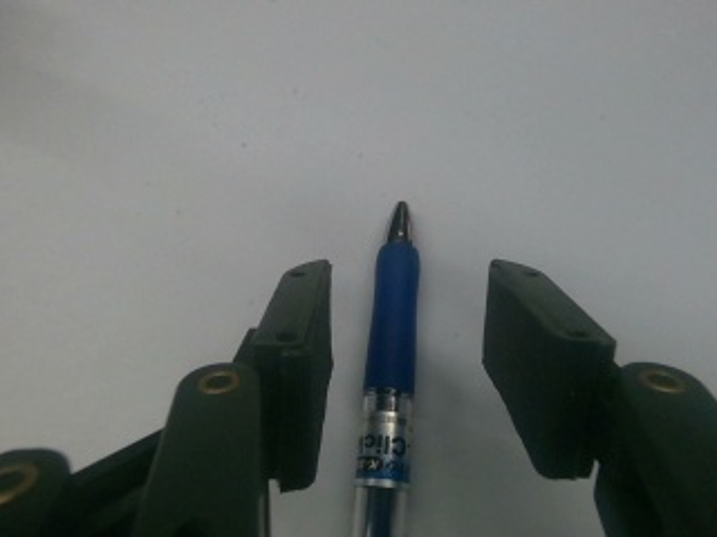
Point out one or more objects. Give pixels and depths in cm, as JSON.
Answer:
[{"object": "table", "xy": [608, 135], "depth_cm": 15.9}, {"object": "blue pen", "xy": [390, 336], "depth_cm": 11.6}]

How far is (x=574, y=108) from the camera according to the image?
0.165 meters

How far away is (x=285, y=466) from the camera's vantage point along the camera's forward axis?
72 millimetres

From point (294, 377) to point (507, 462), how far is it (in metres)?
0.066

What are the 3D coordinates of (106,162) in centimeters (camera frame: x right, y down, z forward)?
(-8.1, -3.4, 15.6)

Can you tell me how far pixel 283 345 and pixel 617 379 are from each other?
0.048m

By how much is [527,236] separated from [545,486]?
6.7 cm

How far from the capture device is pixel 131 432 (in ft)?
0.375

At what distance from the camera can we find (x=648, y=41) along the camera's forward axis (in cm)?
18.2

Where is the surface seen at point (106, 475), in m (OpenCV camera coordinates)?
(-0.032, 0.026, 0.061)

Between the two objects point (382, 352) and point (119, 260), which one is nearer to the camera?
point (382, 352)

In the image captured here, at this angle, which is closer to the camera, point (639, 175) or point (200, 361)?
point (200, 361)

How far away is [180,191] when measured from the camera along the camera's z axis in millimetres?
150

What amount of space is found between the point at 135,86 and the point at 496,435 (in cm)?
16.4

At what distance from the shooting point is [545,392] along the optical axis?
75 millimetres

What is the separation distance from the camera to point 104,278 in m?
0.135

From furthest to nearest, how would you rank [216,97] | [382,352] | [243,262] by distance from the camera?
[216,97]
[243,262]
[382,352]

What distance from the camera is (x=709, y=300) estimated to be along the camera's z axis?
130mm
